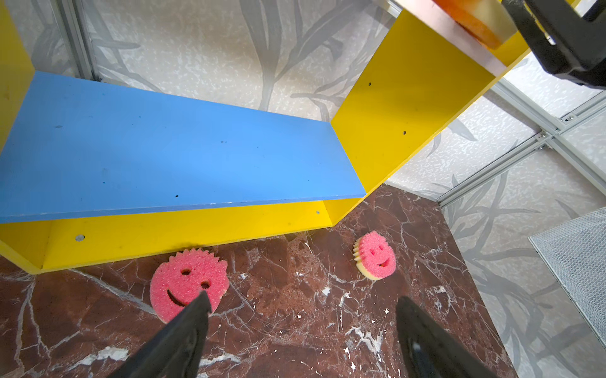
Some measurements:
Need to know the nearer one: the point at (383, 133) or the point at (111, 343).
Weighing the point at (383, 133) against the point at (111, 343) for camera distance, the nearer is the point at (111, 343).
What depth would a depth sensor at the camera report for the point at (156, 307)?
The point at (156, 307) has a depth from the camera of 281 millimetres.
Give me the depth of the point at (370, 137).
The estimated depth of the point at (370, 137) from the camera is 428 millimetres.
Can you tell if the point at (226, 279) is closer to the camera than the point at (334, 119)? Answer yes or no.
Yes.
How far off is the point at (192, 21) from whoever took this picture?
The camera sees the point at (192, 21) at a depth of 437 millimetres.
